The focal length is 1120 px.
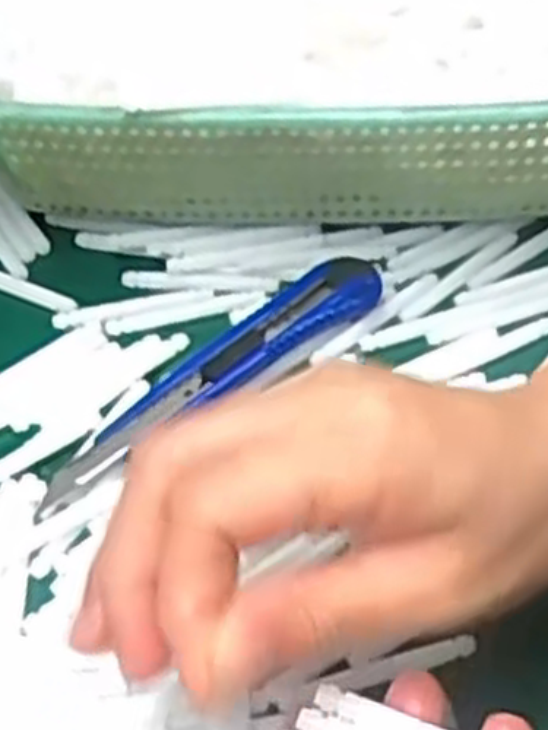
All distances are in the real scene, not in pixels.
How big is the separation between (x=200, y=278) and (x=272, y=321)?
0.042 metres

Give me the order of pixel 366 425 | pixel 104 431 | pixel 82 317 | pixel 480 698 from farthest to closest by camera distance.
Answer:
pixel 82 317 > pixel 104 431 > pixel 480 698 > pixel 366 425

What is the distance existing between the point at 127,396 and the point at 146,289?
5.2 centimetres

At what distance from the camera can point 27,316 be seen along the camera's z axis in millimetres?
429

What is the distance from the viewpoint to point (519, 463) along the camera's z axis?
0.249 m

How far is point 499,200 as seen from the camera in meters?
0.407

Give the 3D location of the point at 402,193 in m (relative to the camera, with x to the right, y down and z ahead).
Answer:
(0.047, -0.062, 0.407)

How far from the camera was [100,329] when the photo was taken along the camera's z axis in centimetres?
41.7

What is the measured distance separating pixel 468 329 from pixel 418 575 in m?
0.173

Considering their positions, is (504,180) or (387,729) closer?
(387,729)

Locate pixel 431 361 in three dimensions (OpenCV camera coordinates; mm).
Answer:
(56, -1, 395)

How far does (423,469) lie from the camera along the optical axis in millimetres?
235

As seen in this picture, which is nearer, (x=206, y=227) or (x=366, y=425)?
(x=366, y=425)

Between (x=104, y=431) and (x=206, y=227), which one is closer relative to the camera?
(x=104, y=431)

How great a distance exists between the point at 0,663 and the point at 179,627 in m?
0.123

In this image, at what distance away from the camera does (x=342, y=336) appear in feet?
1.309

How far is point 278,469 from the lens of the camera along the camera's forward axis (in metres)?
0.233

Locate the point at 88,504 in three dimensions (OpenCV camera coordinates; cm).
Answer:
(-5.9, 4.5, 36.5)

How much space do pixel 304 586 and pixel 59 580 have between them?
13.7cm

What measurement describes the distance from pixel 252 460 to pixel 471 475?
0.048m

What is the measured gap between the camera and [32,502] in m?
0.369

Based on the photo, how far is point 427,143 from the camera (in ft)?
1.251

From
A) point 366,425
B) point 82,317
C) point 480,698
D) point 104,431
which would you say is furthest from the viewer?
point 82,317
